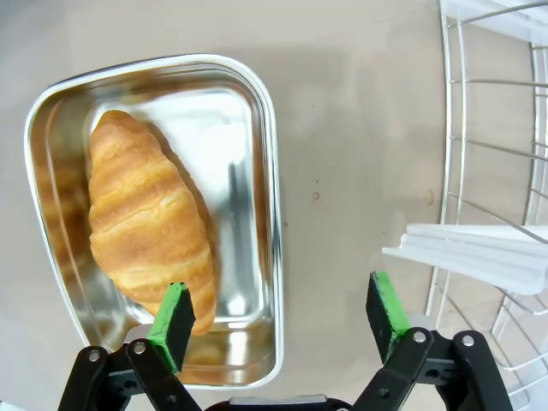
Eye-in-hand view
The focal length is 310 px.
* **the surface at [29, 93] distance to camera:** 0.158 metres
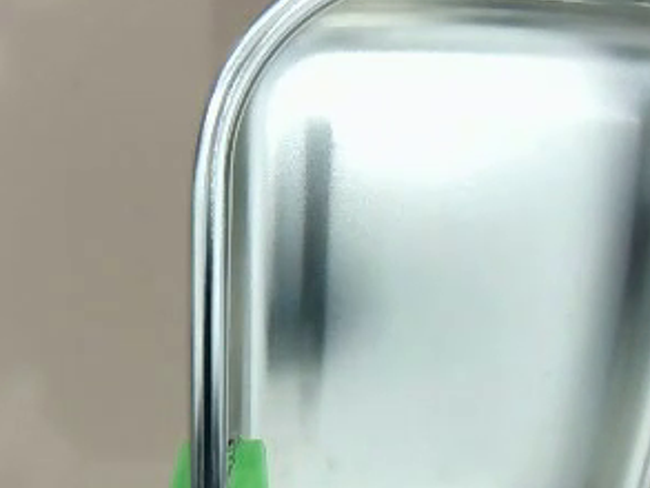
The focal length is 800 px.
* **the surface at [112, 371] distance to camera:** 0.334 metres
